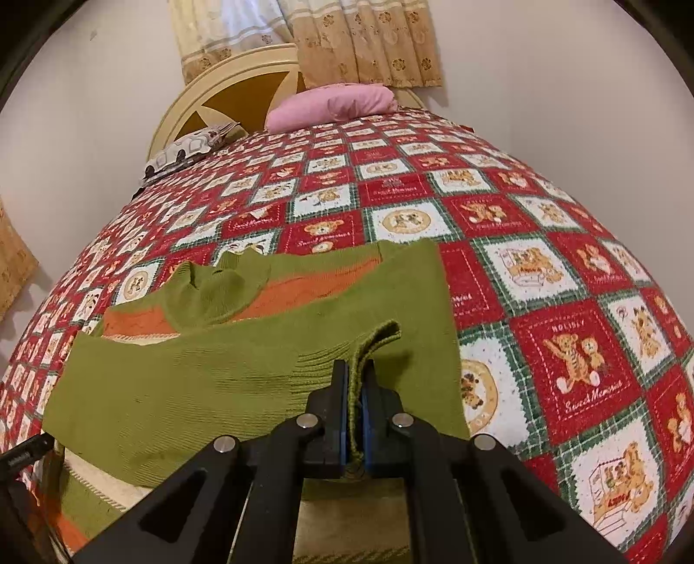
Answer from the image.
point (201, 121) distance from viewpoint: 1.17 m
point (233, 425) distance from viewpoint: 0.12 m
point (539, 366) distance from viewpoint: 0.13 m
point (249, 124) distance from viewpoint: 1.24 m
